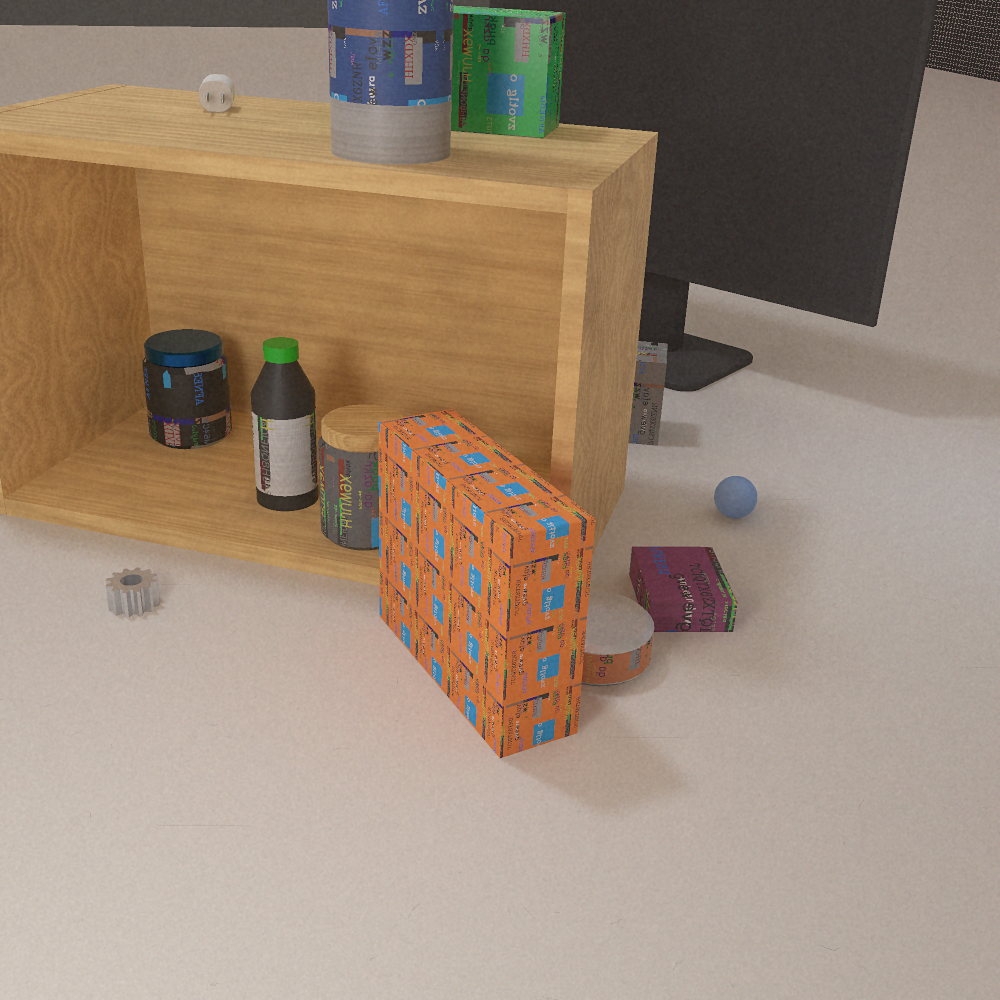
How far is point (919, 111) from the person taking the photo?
3566 mm

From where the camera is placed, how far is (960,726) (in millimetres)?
835

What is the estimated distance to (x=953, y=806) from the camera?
75.9 centimetres

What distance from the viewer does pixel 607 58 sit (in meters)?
1.404

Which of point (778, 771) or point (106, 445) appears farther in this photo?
point (106, 445)

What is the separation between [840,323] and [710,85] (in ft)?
1.513

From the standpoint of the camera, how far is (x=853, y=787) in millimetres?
771

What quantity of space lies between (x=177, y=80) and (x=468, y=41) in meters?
2.899

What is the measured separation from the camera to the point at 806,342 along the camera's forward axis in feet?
5.179

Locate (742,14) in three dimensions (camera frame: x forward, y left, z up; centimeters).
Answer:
(128.0, -26.2, 52.4)

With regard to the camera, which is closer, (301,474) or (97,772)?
(97,772)

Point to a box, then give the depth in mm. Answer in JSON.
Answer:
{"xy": [683, 589], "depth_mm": 934}

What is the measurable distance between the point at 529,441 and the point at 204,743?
0.492m

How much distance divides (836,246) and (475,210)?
1.463 ft

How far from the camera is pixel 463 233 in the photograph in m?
1.094

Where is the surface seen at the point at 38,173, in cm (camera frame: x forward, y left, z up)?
(102.6, 39.9, 28.2)

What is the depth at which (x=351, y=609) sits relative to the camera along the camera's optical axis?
0.941 metres

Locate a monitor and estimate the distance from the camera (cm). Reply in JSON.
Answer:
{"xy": [754, 147], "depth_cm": 132.1}

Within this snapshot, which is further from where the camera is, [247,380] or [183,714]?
[247,380]
